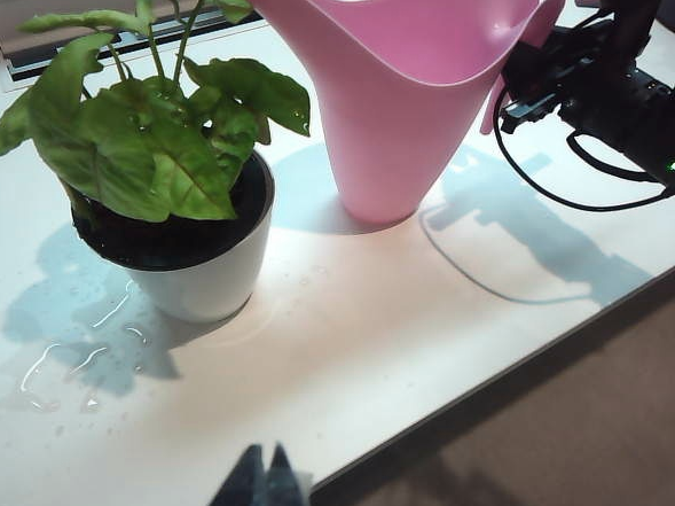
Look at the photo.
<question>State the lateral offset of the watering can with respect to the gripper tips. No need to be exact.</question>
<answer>7 cm right</answer>
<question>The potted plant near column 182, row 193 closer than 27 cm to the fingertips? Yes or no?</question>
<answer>yes</answer>
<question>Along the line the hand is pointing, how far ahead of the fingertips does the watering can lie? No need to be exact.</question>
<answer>about 33 cm</answer>
